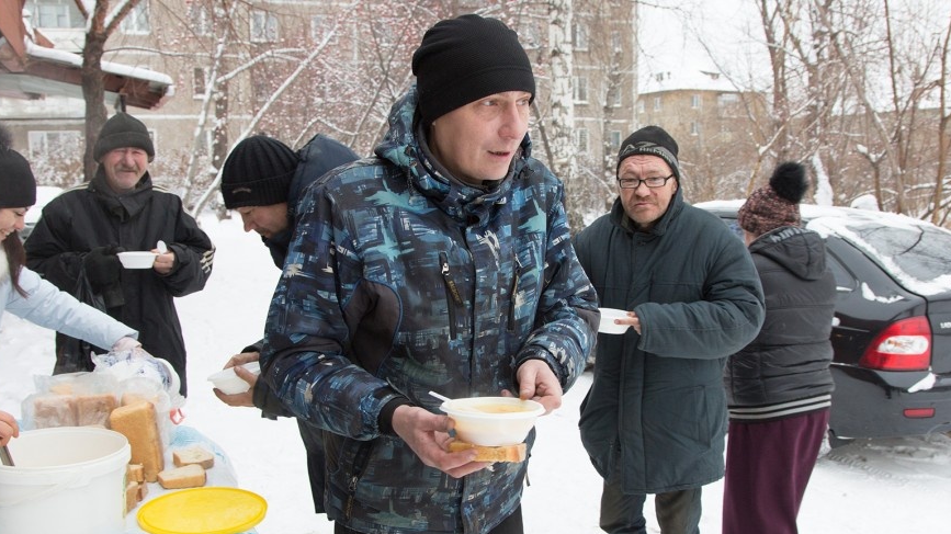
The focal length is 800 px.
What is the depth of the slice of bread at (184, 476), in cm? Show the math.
Edge pixels: (157, 480), (206, 474)
True size ≈ 16.1 cm
Size in the image = √((206 - 157)² + (480 - 474)²) = 49 px
Depth = focal length · true size / size in the image = 800 · 16.1 / 49 = 262.9 cm
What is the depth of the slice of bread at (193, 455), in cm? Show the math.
Edge pixels: (172, 454), (214, 458)
True size ≈ 14.9 cm
Size in the image = √((214 - 172)² + (458 - 454)²) = 42 px
Depth = focal length · true size / size in the image = 800 · 14.9 / 42 = 283.8 cm
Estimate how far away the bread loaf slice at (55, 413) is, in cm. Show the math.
Edge pixels: (33, 411), (75, 411)
True size ≈ 14.4 cm
Size in the image = 75 - 33 = 42 px
Depth = focal length · true size / size in the image = 800 · 14.4 / 42 = 274.3 cm
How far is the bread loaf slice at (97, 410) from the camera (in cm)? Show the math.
Edge pixels: (74, 404), (119, 404)
True size ≈ 15.2 cm
Size in the image = 119 - 74 = 45 px
Depth = focal length · true size / size in the image = 800 · 15.2 / 45 = 270.2 cm
